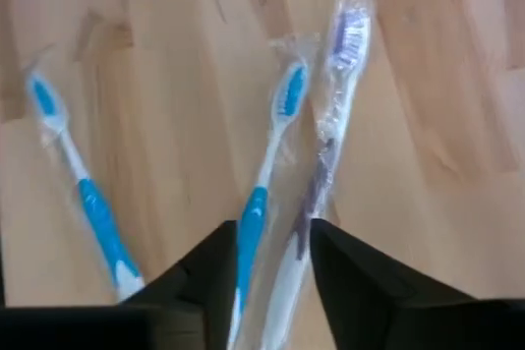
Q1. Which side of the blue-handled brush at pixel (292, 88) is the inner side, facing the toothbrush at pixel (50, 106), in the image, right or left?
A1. Left

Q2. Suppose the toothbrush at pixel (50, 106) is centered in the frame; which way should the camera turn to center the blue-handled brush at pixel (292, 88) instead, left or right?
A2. Right

